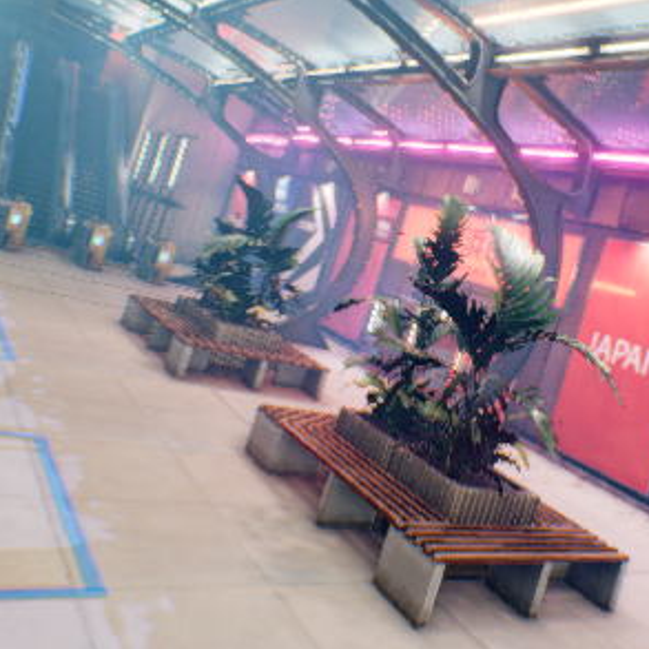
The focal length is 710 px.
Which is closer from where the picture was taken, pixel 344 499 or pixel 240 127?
pixel 344 499

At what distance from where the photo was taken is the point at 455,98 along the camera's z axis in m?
11.4

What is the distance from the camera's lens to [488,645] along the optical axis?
6.00m

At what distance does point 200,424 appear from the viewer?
32.9 ft

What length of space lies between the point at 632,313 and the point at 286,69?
2394cm

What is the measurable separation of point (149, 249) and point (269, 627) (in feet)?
63.6

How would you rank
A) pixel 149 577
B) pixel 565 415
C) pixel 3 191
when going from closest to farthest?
1. pixel 149 577
2. pixel 565 415
3. pixel 3 191

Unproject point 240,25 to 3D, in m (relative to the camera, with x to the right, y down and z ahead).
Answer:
(-1.87, -7.01, 16.62)

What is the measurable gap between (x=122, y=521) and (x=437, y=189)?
46.8ft

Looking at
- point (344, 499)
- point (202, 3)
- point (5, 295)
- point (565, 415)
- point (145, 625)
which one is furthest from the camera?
point (202, 3)

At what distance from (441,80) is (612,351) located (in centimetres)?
599

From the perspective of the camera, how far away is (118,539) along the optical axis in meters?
6.34

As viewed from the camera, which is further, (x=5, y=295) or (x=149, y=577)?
(x=5, y=295)

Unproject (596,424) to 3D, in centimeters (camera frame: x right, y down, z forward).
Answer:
(516, 187, 1285)

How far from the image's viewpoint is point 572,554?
676 centimetres

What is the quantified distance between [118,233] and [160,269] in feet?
17.7

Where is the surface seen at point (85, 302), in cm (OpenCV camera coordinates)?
(-496, -58, 1655)

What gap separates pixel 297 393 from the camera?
1345 centimetres

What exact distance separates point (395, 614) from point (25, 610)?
2742 millimetres

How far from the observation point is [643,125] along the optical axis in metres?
13.3

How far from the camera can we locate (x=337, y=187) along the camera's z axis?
24.0 metres

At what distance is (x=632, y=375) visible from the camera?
12342 mm
